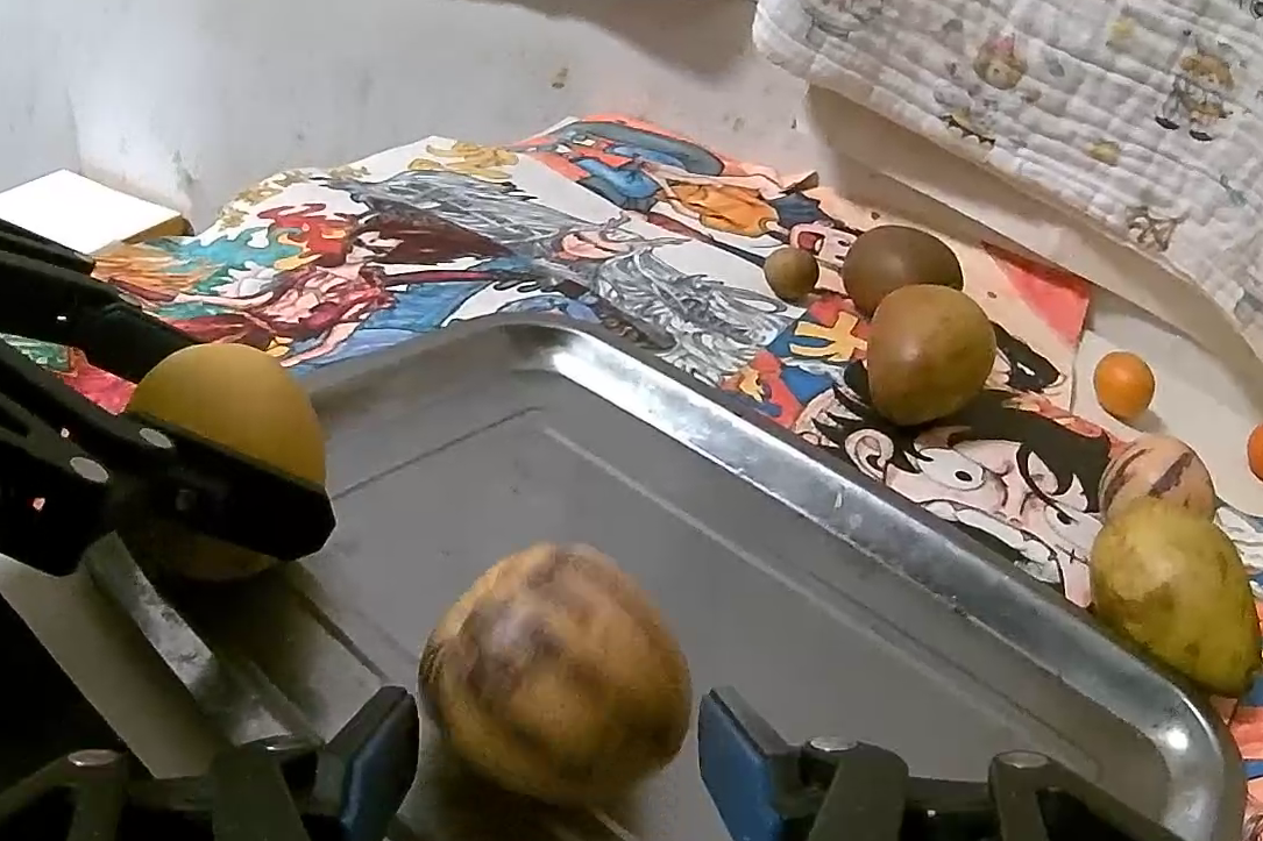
| breadth of the striped tan fruit seen at [551, 675] | 4.6 cm. |
| sensor-to-grey metal tray distance | 25.3 cm. |
| farther item, the dark brown round fruit seen at [887, 261] vs the striped tan fruit seen at [551, 675] | The dark brown round fruit. |
